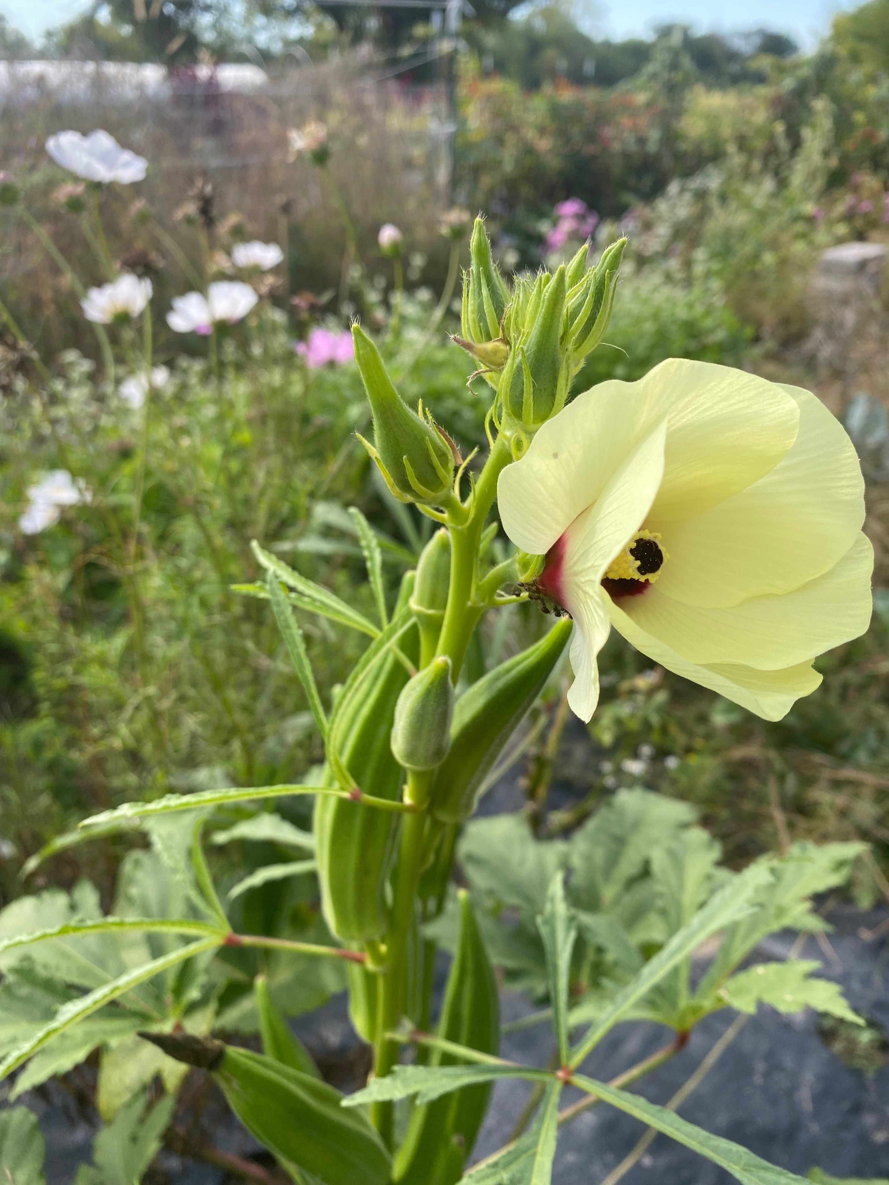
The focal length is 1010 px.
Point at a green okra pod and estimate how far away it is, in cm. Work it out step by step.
Location: (492, 723)
Endpoints: (433, 813), (566, 619)
Size in pixels = sqrt((566 - 433)^2 + (813 - 619)^2) = 235 px
Physical size: about 7.0 cm
Depth = focal length * physical size / size in pixels = 1010 * 7.0 / 235 = 30.1 cm
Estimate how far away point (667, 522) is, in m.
0.255
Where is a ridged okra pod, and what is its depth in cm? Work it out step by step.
Location: (353, 821)
Endpoints: (343, 939), (410, 572)
Size in pixels = sqrt((410 - 343)^2 + (939 - 572)^2) = 373 px
Physical size: about 12.2 cm
Depth = focal length * physical size / size in pixels = 1010 * 12.2 / 373 = 33.0 cm
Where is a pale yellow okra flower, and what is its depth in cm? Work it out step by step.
Location: (697, 529)
Endpoints: (534, 443), (868, 621)
Size in pixels = sqrt((868 - 534)^2 + (621 - 443)^2) = 378 px
Physical size: about 8.9 cm
Depth = focal length * physical size / size in pixels = 1010 * 8.9 / 378 = 23.8 cm
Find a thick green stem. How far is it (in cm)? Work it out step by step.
Location: (399, 939)
Endpoints: (385, 1141), (421, 775)
Size in pixels = sqrt((421 - 385)^2 + (1141 - 775)^2) = 368 px
Physical size: about 12.3 cm
Depth = focal length * physical size / size in pixels = 1010 * 12.3 / 368 = 33.8 cm
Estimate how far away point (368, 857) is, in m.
0.329
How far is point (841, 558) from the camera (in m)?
0.241
